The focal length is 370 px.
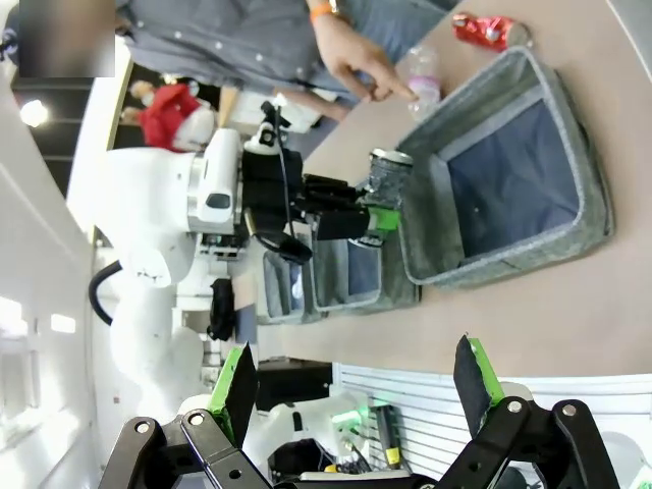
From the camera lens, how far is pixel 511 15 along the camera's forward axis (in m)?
0.421

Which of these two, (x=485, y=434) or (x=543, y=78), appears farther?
(x=543, y=78)

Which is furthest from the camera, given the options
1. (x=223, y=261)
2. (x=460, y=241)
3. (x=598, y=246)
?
(x=223, y=261)

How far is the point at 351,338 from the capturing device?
0.830m

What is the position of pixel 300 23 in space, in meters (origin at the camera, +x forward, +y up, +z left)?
(0.708, 0.503, 0.053)

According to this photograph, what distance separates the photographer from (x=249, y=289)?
2.213 m

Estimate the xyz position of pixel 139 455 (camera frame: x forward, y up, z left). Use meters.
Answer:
(0.083, -0.055, 0.051)

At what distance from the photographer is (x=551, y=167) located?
38.5 cm

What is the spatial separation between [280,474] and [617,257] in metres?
2.961

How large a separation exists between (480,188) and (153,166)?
0.424 m

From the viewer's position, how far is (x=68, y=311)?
398.6 cm

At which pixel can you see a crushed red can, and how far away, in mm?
[487, 31], 416 mm

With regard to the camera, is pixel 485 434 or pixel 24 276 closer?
pixel 485 434

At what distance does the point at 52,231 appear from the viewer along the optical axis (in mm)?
3369

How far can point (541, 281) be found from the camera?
40.5cm

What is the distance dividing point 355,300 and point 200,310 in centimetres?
600.2

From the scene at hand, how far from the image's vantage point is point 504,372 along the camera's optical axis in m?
0.445

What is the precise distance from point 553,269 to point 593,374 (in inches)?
5.32
